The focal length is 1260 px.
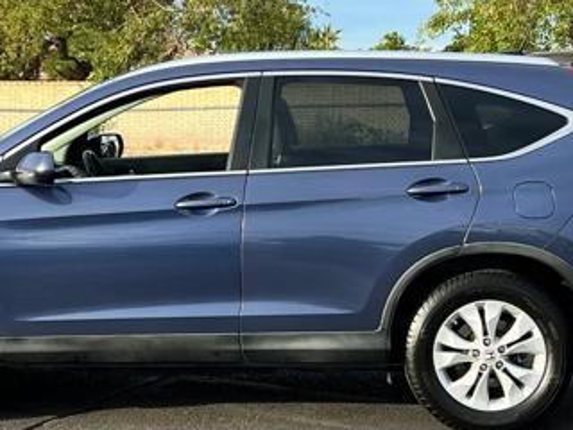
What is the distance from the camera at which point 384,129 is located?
19.8 feet

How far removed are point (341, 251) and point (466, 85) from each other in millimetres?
1009

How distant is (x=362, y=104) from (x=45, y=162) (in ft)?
5.05

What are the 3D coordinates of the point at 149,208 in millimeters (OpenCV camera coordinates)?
(-639, -29, 5854)

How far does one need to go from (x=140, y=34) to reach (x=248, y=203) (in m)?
22.5

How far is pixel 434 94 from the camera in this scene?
19.7ft

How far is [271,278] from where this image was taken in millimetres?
5840

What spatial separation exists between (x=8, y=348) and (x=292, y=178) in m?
1.57

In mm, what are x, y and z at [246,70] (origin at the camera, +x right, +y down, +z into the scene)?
(-195, -698, 6079)

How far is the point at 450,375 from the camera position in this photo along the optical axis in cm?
592

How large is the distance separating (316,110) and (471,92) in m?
0.74

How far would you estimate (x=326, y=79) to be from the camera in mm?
6039

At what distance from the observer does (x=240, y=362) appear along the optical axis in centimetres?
592

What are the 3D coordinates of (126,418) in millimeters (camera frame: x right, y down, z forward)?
(-802, 1016, 6305)

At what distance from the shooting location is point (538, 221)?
19.0 feet

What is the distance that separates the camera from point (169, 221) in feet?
19.2

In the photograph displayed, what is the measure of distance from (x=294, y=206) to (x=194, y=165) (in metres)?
0.70

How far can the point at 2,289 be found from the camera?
5894 millimetres
